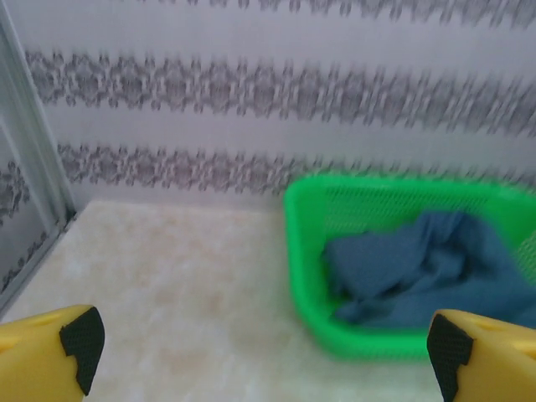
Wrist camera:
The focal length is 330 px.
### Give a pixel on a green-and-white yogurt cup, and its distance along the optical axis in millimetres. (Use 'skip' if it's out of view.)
skip

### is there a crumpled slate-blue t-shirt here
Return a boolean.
True

